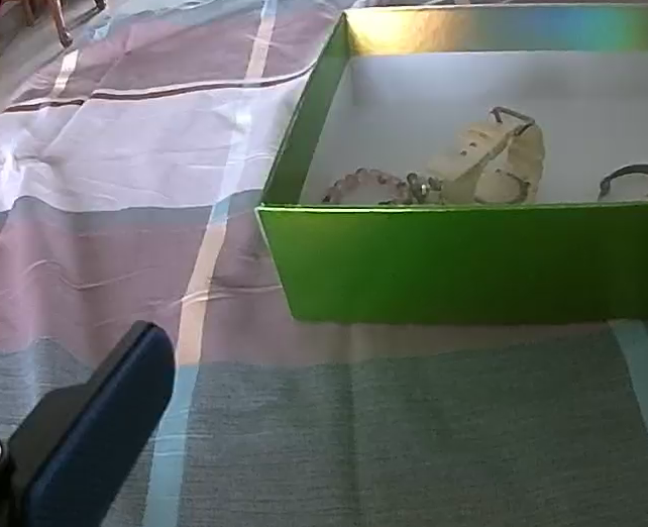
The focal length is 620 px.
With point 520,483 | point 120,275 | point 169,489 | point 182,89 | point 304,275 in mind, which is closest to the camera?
point 520,483

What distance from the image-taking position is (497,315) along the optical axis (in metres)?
0.28

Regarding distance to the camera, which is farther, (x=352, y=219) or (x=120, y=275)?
(x=120, y=275)

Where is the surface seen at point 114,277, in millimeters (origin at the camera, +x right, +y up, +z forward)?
(-122, -11, 348)

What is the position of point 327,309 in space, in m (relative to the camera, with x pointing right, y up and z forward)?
(0.001, -0.022, 0.293)

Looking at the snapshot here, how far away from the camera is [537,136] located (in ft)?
1.04

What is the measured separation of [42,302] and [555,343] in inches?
10.49

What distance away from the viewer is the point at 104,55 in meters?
0.58

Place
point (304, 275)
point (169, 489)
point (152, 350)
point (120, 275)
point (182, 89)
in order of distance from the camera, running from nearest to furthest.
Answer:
point (152, 350), point (169, 489), point (304, 275), point (120, 275), point (182, 89)

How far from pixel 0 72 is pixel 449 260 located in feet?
10.02

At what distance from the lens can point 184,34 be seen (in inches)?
23.21

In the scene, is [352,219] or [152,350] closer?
[152,350]

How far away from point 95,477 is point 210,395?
194 millimetres

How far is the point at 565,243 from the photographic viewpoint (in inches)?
9.31

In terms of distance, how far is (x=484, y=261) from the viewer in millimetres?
252

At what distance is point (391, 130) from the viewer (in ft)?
1.31

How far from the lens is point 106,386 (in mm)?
97

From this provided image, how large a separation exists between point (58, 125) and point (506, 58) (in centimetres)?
37.1

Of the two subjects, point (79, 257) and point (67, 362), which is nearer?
point (67, 362)

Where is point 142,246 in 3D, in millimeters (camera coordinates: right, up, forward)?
(-109, 7, 362)

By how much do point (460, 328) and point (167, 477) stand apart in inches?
5.89

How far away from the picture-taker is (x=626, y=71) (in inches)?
14.66

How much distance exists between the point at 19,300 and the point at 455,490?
263 millimetres
